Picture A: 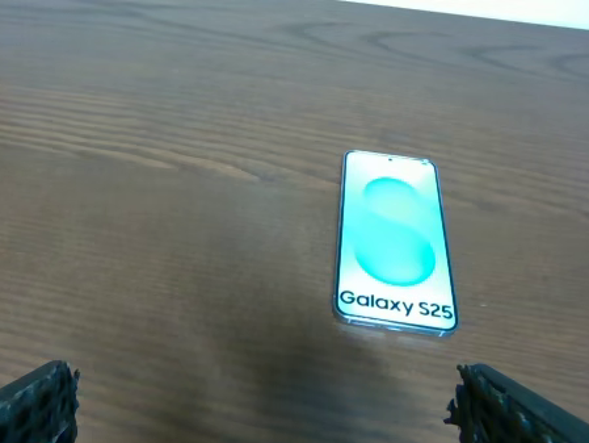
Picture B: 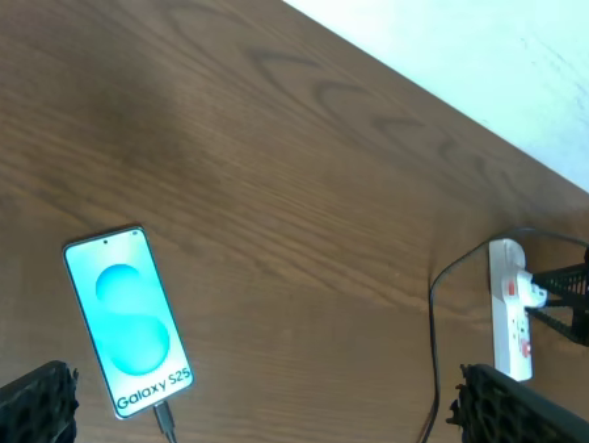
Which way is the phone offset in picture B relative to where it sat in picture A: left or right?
Left.
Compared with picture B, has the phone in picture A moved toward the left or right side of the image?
Right.
